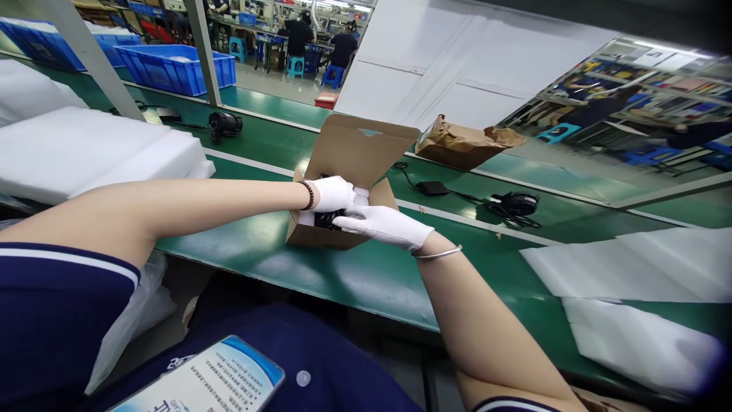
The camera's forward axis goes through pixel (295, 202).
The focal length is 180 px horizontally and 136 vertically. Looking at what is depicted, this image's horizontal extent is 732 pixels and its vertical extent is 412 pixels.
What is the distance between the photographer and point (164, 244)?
0.391m

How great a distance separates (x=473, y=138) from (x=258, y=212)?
105.0 centimetres

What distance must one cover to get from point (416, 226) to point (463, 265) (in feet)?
0.233

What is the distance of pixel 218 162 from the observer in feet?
1.809

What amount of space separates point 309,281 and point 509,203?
2.689 ft

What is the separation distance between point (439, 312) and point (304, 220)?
24.3cm

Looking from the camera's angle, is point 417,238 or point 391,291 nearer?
point 417,238

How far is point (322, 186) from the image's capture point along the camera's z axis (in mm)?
281

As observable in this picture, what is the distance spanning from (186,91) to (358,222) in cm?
114.9

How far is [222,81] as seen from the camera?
1.011m

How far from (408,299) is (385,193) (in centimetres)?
31.2

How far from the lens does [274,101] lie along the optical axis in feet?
14.519

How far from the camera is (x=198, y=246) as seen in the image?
1.325 feet

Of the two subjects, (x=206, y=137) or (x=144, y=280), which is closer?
(x=144, y=280)

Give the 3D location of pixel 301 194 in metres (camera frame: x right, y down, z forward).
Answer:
(0.008, -0.015, 0.245)

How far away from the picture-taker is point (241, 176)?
1.875ft

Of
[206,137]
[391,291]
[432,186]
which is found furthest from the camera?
[206,137]

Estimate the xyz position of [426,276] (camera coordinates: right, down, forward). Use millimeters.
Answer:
(174, 131, 236)

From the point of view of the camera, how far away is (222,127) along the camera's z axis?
66.1cm

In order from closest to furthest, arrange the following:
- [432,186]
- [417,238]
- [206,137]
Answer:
[417,238]
[432,186]
[206,137]

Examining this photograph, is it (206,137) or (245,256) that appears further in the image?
(206,137)

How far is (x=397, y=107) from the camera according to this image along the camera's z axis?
4.981 ft

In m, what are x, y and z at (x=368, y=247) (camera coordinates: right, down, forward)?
(0.176, 0.143, 0.428)
